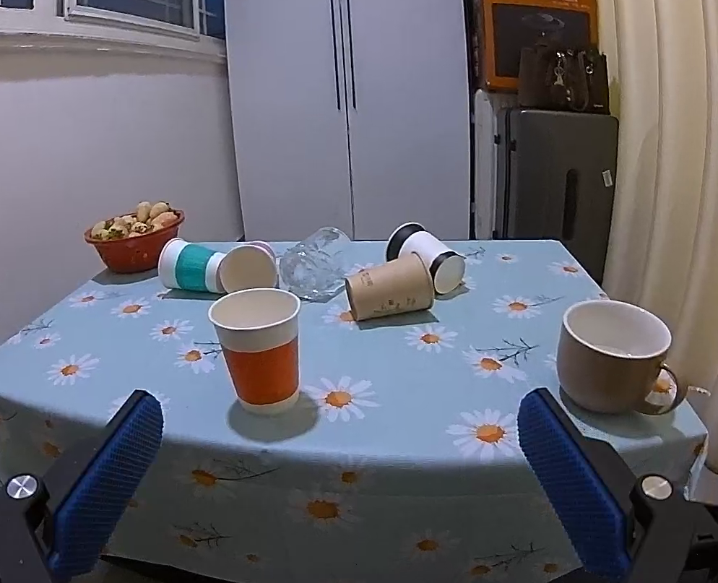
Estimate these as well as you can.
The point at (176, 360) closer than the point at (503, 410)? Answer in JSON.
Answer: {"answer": false}
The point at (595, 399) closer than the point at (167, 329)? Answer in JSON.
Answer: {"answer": true}
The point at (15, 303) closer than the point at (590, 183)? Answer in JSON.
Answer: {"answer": true}
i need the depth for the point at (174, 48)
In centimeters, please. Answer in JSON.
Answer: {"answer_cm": 126.9}
